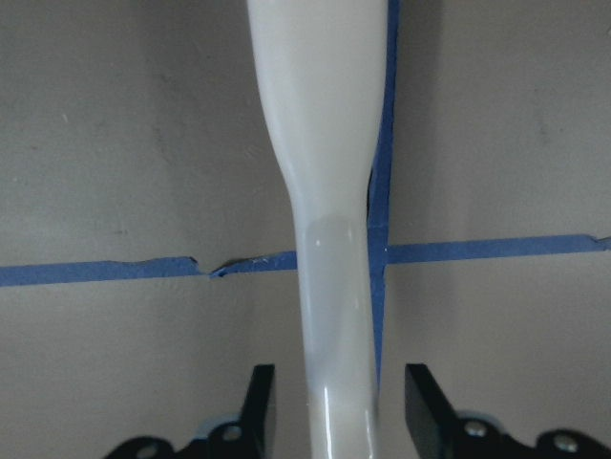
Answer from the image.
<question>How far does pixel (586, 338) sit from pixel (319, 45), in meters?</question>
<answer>0.219 m</answer>
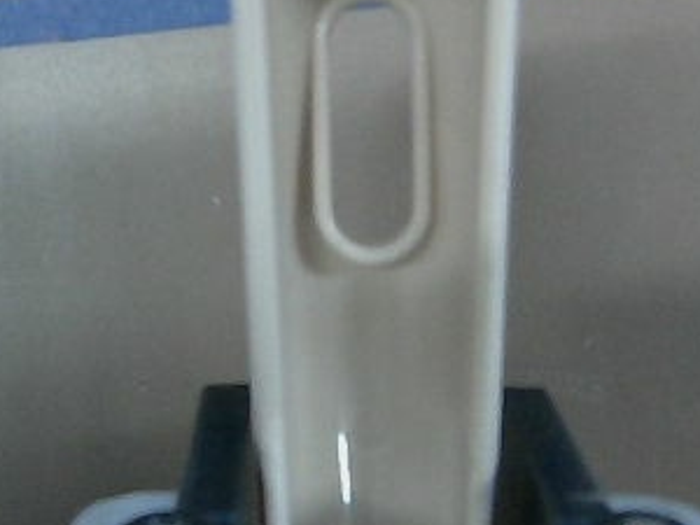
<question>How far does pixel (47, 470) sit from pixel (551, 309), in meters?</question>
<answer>0.105 m</answer>
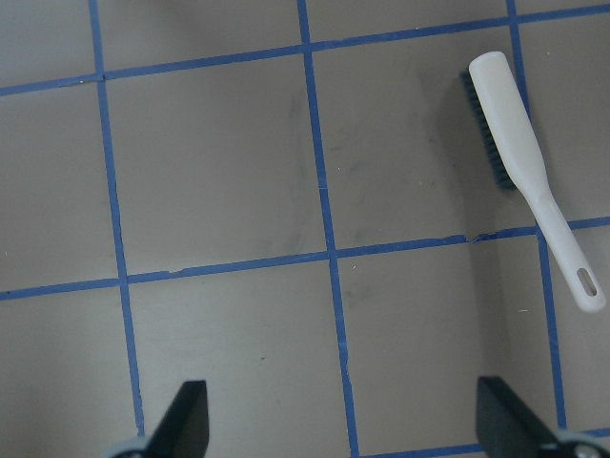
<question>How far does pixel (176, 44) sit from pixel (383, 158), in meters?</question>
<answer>0.273 m</answer>
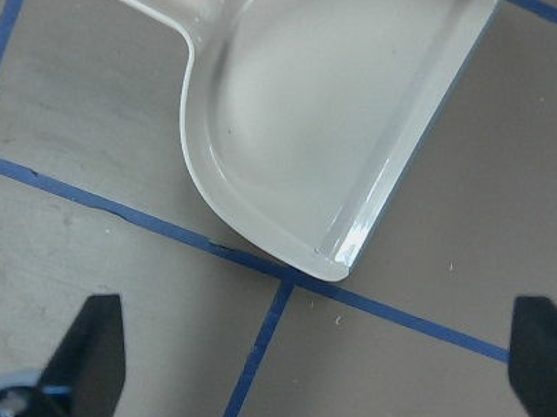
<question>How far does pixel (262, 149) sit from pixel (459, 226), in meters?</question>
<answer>0.151 m</answer>
